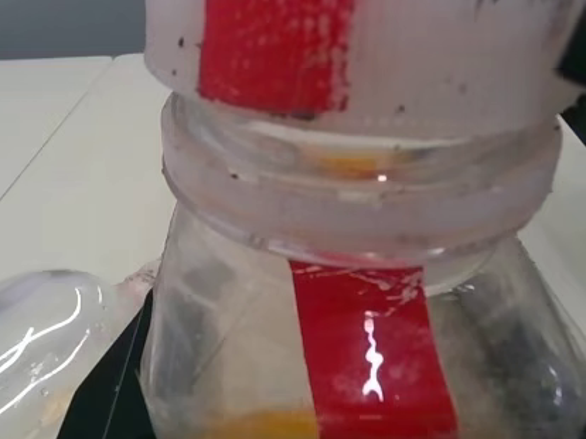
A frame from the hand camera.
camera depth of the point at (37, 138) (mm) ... 430
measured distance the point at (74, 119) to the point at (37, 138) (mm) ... 36
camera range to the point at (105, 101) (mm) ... 479
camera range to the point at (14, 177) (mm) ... 382
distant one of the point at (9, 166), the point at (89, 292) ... point at (9, 166)
